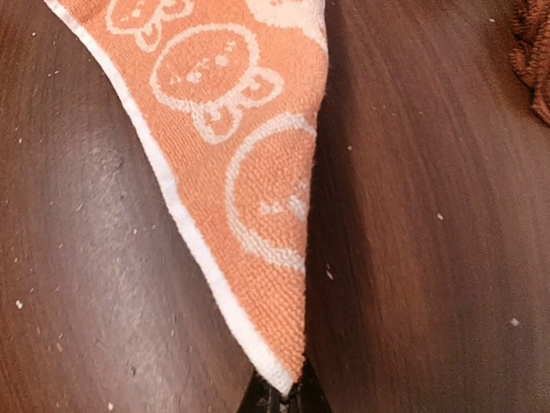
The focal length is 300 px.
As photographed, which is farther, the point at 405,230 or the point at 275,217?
the point at 405,230

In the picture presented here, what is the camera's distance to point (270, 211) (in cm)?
10.0

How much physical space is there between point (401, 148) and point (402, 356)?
9.5 centimetres

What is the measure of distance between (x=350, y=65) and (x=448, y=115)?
0.187 feet

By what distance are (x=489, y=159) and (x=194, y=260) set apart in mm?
154

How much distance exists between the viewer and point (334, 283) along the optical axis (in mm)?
116

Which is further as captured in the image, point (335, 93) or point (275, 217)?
point (335, 93)

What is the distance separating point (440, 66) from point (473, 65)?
2.8 cm

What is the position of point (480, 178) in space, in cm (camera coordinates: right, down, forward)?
(10.5, -1.4, 12.4)

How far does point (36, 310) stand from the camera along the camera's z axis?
0.111 meters

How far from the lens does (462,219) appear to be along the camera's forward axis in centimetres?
12.1

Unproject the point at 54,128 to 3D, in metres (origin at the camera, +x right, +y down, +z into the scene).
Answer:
(-0.119, -0.042, 0.124)

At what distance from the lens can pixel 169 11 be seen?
0.128 metres

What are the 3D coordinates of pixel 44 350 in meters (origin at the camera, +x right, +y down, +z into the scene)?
(-0.120, 0.075, 0.108)

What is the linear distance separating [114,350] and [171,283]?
0.046 metres

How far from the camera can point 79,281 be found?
0.114m

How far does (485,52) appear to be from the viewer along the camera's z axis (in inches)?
5.39

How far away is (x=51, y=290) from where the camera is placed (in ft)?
0.369

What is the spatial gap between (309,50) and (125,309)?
14.0 centimetres

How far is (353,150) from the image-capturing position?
4.91 inches

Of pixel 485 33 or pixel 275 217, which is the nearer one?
pixel 275 217
